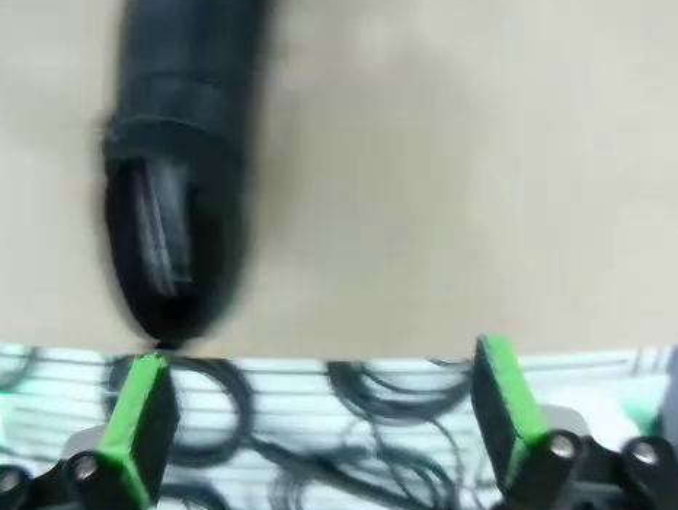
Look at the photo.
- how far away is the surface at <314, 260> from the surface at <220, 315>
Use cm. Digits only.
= 9.3
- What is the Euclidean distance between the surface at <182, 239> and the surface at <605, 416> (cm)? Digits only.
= 50.2
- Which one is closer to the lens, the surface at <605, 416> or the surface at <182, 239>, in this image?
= surface at <182, 239>
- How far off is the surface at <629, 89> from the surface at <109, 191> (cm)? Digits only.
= 29.7
